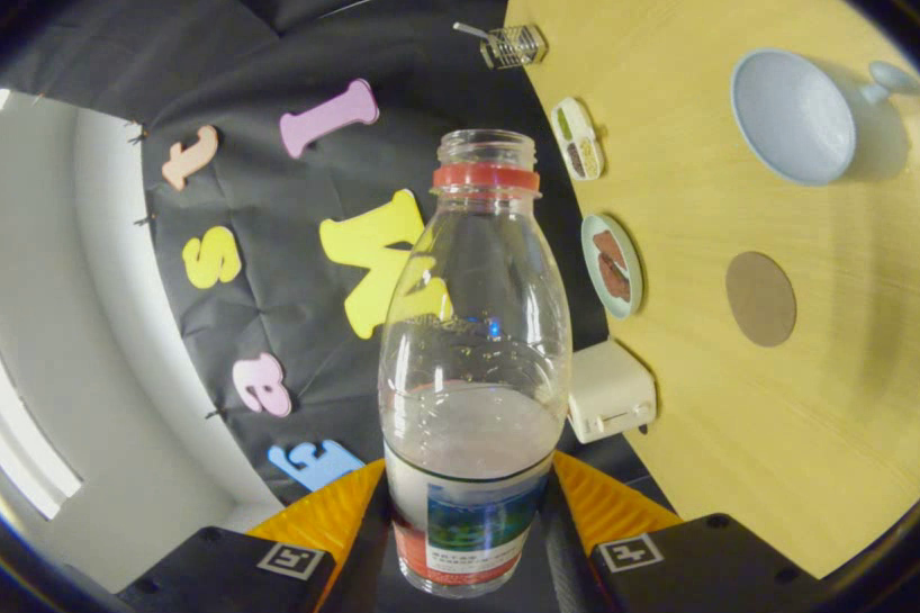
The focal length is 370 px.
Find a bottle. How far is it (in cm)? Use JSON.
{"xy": [477, 317], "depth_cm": 8.9}
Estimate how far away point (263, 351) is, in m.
0.906
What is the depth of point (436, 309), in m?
0.090
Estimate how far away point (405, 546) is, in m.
0.112
